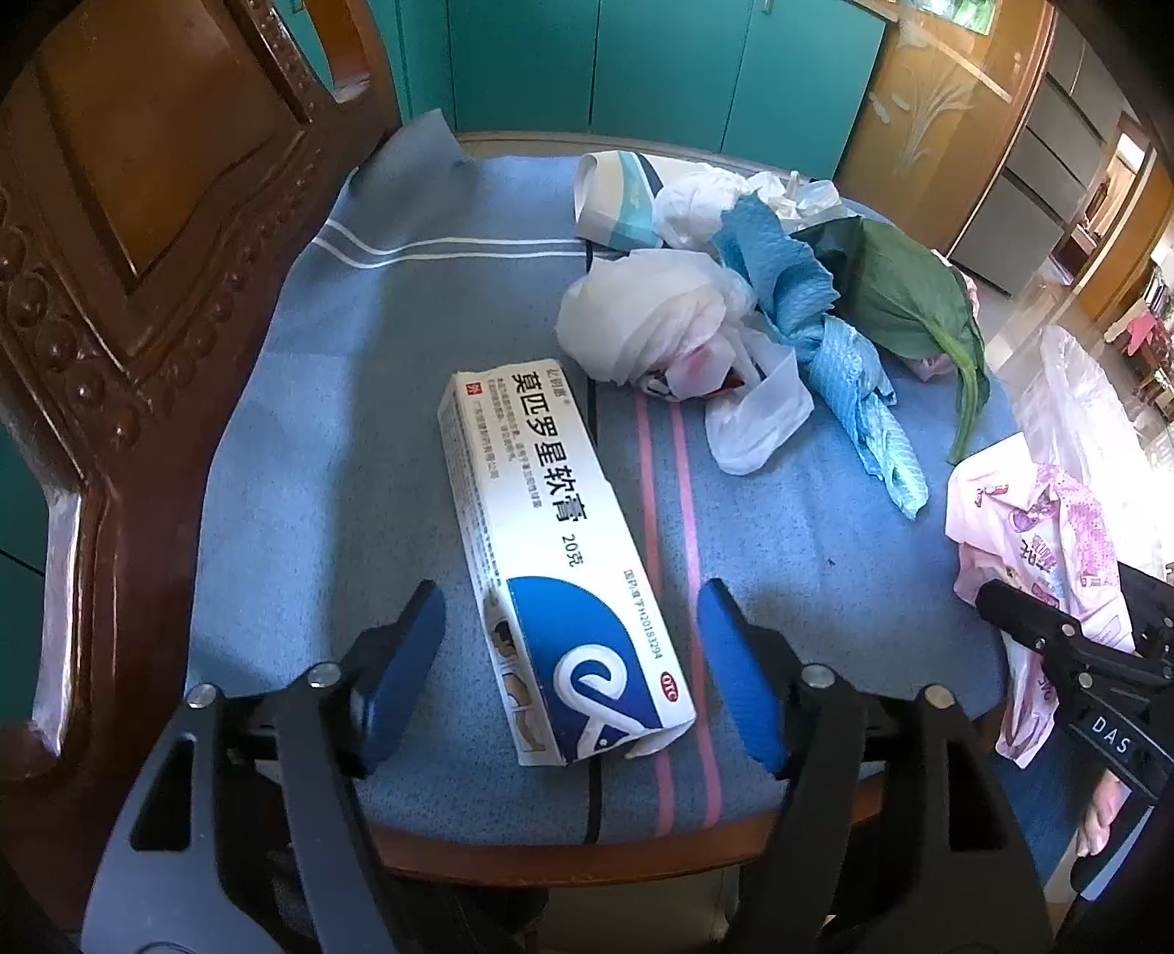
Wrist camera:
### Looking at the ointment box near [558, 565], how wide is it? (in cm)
5.4

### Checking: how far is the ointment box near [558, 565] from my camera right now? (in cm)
13.0

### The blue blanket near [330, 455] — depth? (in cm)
16.8

